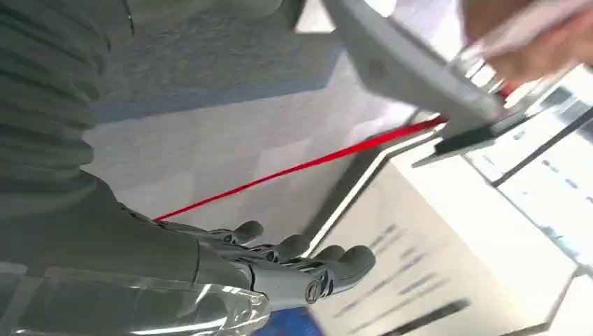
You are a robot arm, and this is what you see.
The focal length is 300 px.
[request] Camera-to-pixel (107,103) range? Tell me briefly.
[reply] Looks like 127.7 cm.
[request] Which sits closer to the camera, pixel (439,115) or pixel (226,225), in this frame? Answer in a sentence.
[reply] Pixel (439,115) is closest.
[request] What is the direct line distance between pixel (226,225) and pixel (444,130)? Tell me briefly.
[reply] Straight line: 249.2 cm.
[request] what depth is pixel (469,129) at
Tell me briefly.
[reply] Estimated at 102.8 cm.
[request] Find the distance between pixel (469,128) and the camera. Tell me briefly.
[reply] Looks like 102.7 cm.
